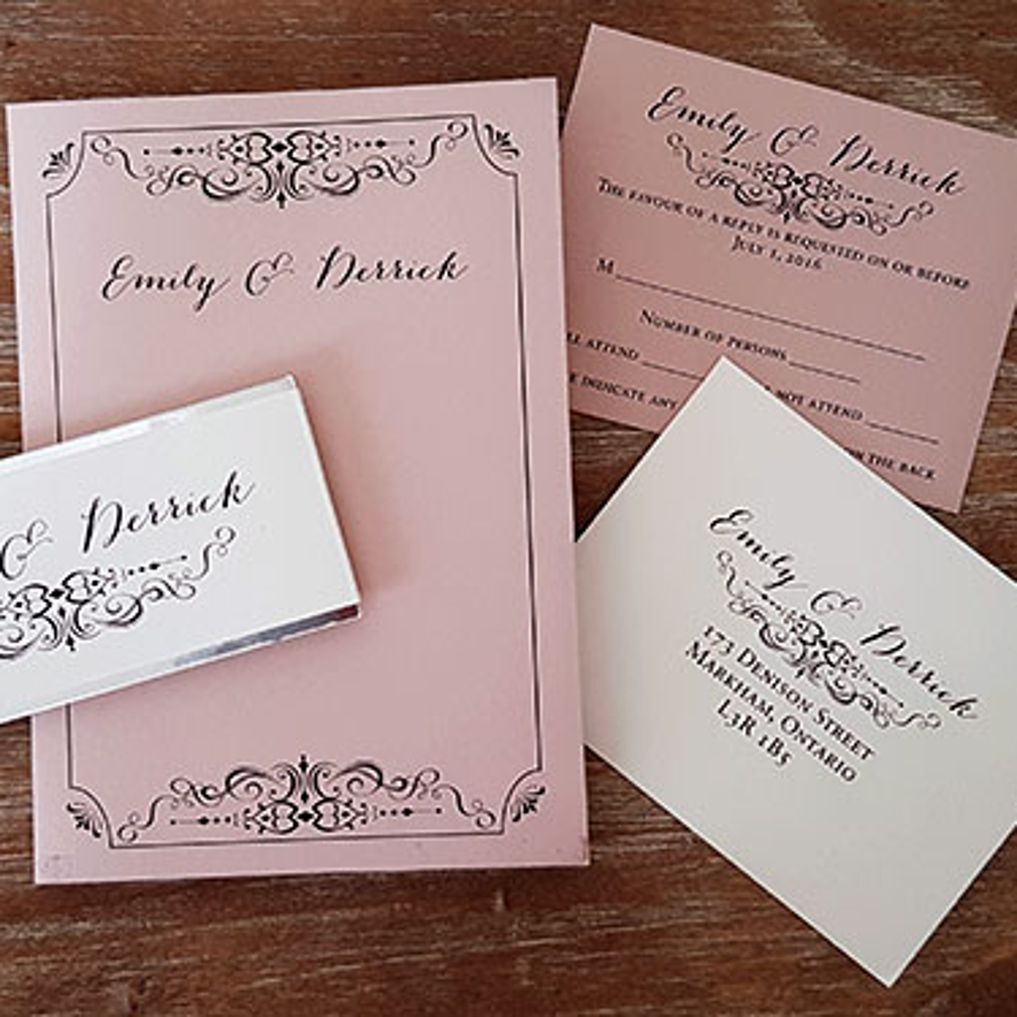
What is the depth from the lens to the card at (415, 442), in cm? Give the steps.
Edges: (309, 90), (305, 875)
Real span across the view ≈ 19.0 cm
Apparent span = sqrt((309 - 305)^2 + (875 - 90)^2) = 785 px
Focal length ≈ 1020 px
Depth = focal length * real span / apparent span = 1020 * 19.0 / 785 = 24.7 cm
